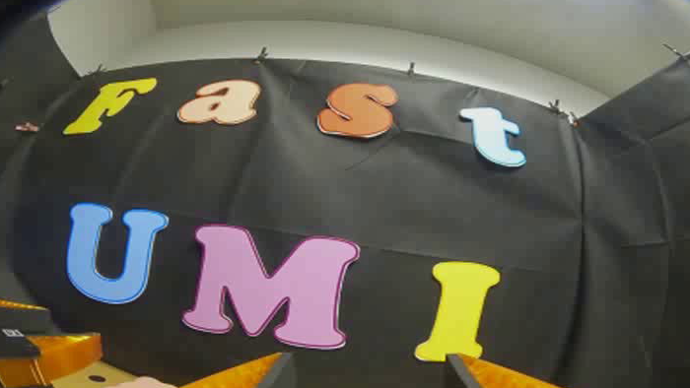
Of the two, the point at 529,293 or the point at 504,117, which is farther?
the point at 504,117

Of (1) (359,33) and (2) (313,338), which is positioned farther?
(1) (359,33)

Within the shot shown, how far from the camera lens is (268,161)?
752 mm

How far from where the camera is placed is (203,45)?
1.505 metres

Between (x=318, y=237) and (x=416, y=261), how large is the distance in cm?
22.6

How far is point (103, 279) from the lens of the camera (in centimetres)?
58.5

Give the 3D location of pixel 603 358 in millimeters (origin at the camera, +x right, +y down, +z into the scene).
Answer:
(685, 462, 492)

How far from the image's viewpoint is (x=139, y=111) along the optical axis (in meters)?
0.734

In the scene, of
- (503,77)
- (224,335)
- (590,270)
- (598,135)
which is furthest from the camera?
(503,77)

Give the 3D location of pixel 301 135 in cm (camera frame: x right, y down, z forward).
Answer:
(-11.5, -17.7, 80.3)

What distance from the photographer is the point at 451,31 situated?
67.58 inches

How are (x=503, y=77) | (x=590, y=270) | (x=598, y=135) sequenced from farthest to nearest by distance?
(x=503, y=77) > (x=598, y=135) > (x=590, y=270)

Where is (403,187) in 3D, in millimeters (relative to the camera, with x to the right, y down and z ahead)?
(141, -19, 744)

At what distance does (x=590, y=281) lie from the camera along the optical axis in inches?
25.47

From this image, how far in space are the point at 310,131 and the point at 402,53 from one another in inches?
42.46

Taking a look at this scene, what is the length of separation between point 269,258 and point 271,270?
30 mm

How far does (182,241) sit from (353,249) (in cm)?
40.2

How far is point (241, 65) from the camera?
868mm

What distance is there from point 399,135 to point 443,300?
49.3 cm

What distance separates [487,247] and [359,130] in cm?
47.5

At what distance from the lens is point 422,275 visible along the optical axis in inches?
25.77

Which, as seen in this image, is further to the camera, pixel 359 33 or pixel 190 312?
pixel 359 33

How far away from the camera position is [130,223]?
0.649 metres
